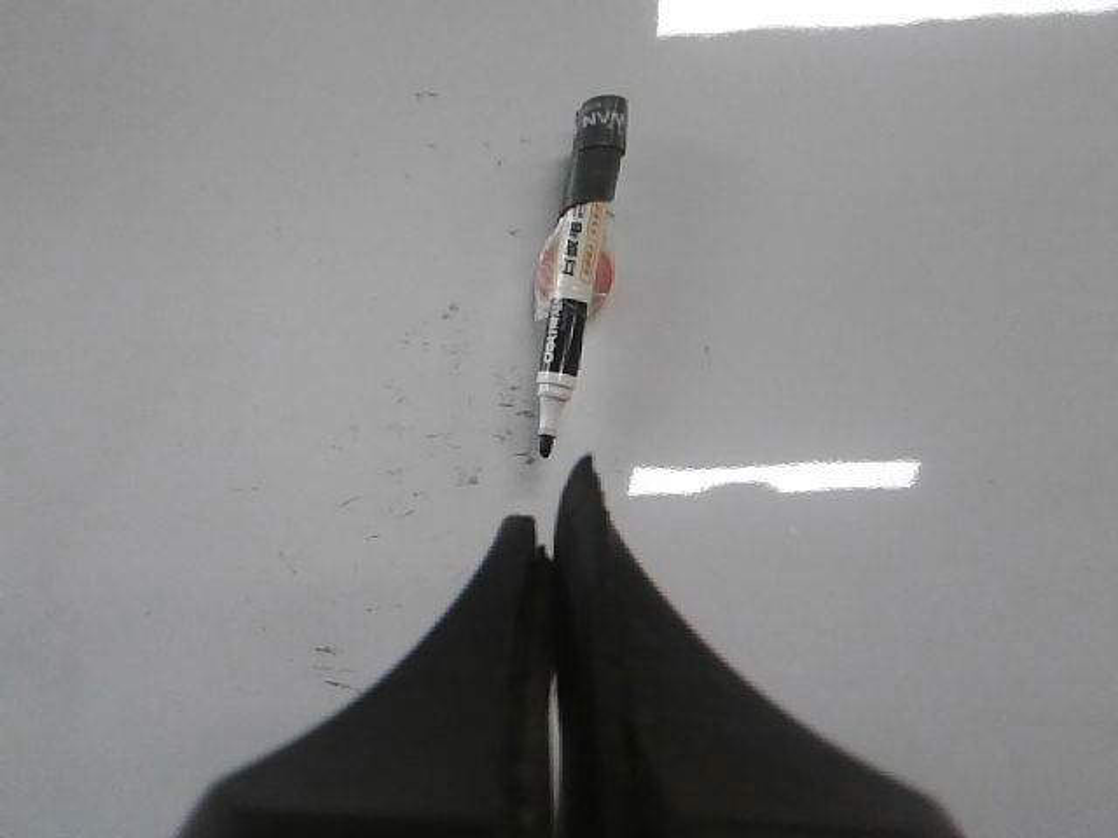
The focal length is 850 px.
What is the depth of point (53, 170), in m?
0.360
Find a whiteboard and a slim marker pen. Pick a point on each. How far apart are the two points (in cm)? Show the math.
Whiteboard: pixel (212, 262), depth: about 35.1 cm
Slim marker pen: pixel (575, 281), depth: about 31.9 cm
Gap in the image plane: about 14.8 cm
Depth gap = 35.1 - 31.9 = 3.2 cm
Straight-line distance = sqrt(gap in the image plane^2 + depth gap^2) = sqrt(14.8^2 + 3.2^2) = 15.1 cm
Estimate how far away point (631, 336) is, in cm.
34.2
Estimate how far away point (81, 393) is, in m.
0.342
